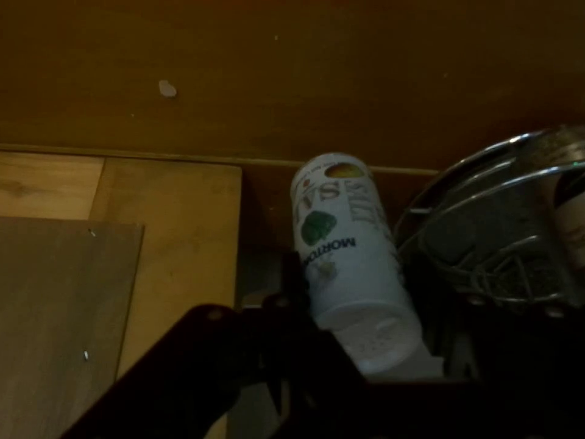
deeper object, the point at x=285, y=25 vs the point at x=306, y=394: the point at x=285, y=25
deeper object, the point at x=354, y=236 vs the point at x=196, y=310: the point at x=354, y=236
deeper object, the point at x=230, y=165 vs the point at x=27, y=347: the point at x=230, y=165
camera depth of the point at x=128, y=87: 197 millimeters
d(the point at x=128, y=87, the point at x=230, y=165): 64 millimeters
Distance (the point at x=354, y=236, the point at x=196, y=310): 64 millimeters
